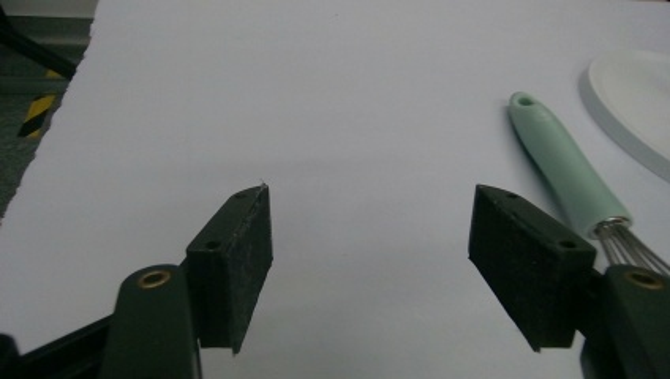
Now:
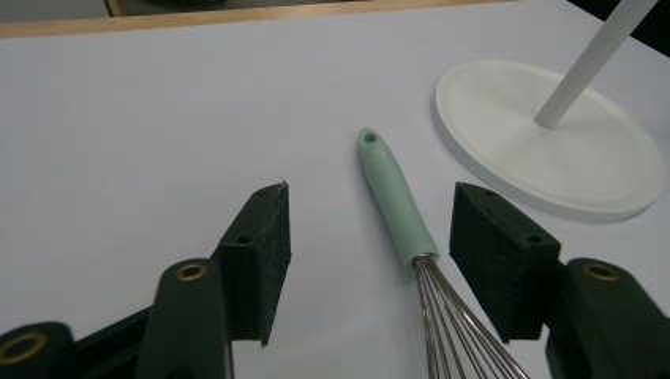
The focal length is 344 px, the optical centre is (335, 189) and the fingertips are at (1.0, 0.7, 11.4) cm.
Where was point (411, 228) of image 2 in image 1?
[592, 189]
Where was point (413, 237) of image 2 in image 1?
[595, 200]
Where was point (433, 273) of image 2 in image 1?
[624, 242]
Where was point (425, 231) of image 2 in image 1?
[610, 194]
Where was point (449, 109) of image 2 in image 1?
[604, 90]
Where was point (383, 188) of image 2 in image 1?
[549, 149]
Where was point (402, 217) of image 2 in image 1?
[577, 179]
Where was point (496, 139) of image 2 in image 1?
[656, 120]
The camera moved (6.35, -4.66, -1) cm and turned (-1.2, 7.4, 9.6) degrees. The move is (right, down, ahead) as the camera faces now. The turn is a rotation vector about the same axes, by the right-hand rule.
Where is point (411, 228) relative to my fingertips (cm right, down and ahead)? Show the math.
Match in image 1: (592, 189)
Lens distortion: small
Without the rotation = (592, 189) rotated by (1.2, -7.4, -9.6) degrees = (525, 146)
Parallax in x = 525 − 411 = 114 px
Pixels from centre = 525 − 335 = 190 px
Depth = (focal length × move right − pixels from centre × move ahead) ÷ parallax = (344 × 6.35 − 190 × (-1)) ÷ 114 = (2184.4 − (-190)) ÷ 114 = 2374.4 ÷ 114 = 20.8 cm
Right of the camera = (x − centre x) × depth ÷ focal length = (411 − 335) × 20.8 ÷ 344 = 4.6 cm
Down from the camera = (y − centre y) × depth ÷ focal length = (228 − 189) × 20.8 ÷ 344 = 2.4 cm
From the fingertips = (right, down, depth) − fingertips = (4.6, 2.4, 20.8) − (1.0, 0.7, 11.4) = (3.6, 1.7, 9.4) cm
Between the fingers? no
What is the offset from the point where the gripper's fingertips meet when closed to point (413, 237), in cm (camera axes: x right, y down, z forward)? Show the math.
Match in image 1: (595, 200)
Lens distortion: small
Without the rotation = (595, 200) rotated by (1.2, -7.4, -9.6) degrees = (529, 156)
Parallax in x = 529 − 413 = 116 px
Pixels from centre = 529 − 335 = 194 px
Depth = (focal length × move right − pixels from centre × move ahead) ÷ parallax = (344 × 6.35 − 194 × (-1)) ÷ 116 = (2184.4 − (-194)) ÷ 116 = 2378.4 ÷ 116 = 20.5 cm
Right of the camera = (x − centre x) × depth ÷ focal length = (413 − 335) × 20.5 ÷ 344 = 4.6 cm
Down from the camera = (y − centre y) × depth ÷ focal length = (237 − 189) × 20.5 ÷ 344 = 2.9 cm
From the fingertips = (right, down, depth) − fingertips = (4.6, 2.9, 20.5) − (1.0, 0.7, 11.4) = (3.6, 2.2, 9.1) cm
Between the fingers? no
